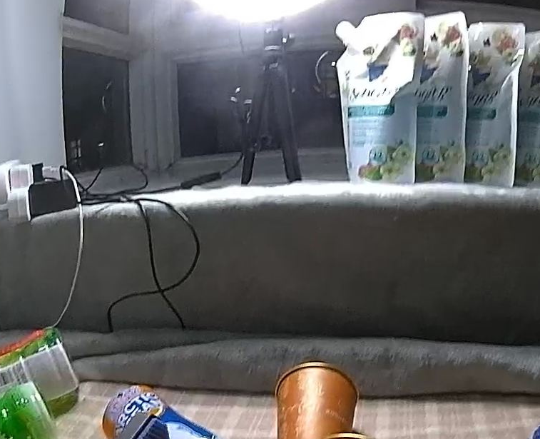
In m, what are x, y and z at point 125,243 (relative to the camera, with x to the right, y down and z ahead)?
(-0.167, 0.023, 0.490)

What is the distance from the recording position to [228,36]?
46.31 inches

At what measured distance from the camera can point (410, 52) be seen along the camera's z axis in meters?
0.490

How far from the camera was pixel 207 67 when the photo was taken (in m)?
1.251

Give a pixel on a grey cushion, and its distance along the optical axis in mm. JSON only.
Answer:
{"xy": [302, 266], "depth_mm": 451}

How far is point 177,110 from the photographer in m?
1.291

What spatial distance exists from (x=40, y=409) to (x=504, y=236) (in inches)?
19.08

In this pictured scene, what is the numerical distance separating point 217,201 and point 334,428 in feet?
0.864

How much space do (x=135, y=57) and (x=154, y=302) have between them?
36.65 inches

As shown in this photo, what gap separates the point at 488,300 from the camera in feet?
1.355

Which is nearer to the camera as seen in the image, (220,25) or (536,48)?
(536,48)

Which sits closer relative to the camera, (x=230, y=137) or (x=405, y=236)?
(x=405, y=236)

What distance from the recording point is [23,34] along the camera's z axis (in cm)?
68.8

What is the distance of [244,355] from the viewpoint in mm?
441

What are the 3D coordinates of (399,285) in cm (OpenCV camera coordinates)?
(13.2, 6.7, 43.2)

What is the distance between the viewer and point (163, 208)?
477 mm

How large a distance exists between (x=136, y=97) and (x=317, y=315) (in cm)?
98.8

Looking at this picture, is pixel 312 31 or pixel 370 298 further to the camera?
pixel 312 31
